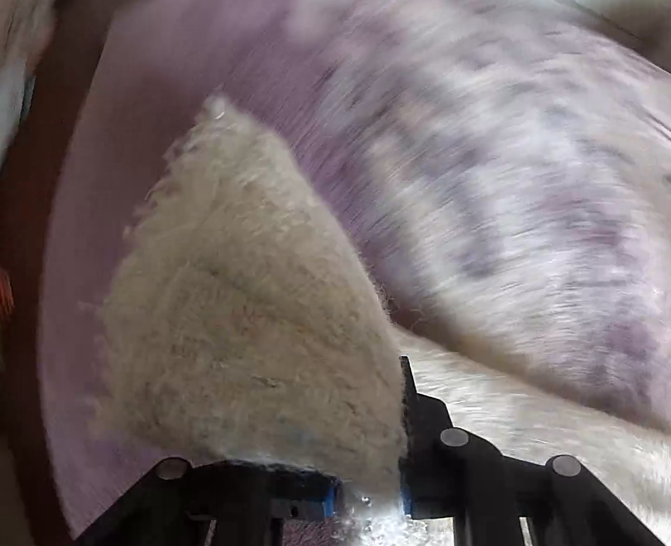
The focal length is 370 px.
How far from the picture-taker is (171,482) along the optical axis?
2.65 inches

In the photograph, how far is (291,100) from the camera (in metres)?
0.320

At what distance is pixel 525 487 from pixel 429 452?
0.026 metres

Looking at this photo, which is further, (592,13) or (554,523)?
(592,13)

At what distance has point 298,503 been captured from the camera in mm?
69

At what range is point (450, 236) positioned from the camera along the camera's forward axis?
277mm

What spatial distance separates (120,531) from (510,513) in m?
0.076

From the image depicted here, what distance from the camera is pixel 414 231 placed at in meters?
0.275

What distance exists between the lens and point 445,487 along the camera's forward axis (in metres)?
0.069

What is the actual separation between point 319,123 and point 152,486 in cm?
30.7

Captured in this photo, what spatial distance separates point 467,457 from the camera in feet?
0.234

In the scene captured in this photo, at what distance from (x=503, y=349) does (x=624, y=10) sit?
165.2cm

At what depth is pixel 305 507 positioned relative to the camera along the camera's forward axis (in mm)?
69

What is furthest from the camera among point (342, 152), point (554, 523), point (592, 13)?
point (592, 13)

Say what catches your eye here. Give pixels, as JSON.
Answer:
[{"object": "lilac patterned bedspread", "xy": [541, 176]}]

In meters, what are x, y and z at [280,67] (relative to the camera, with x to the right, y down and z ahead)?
(-0.061, -0.216, 0.341)

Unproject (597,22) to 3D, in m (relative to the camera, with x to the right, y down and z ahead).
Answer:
(1.018, -1.007, 0.910)

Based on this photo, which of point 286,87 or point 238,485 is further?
point 286,87
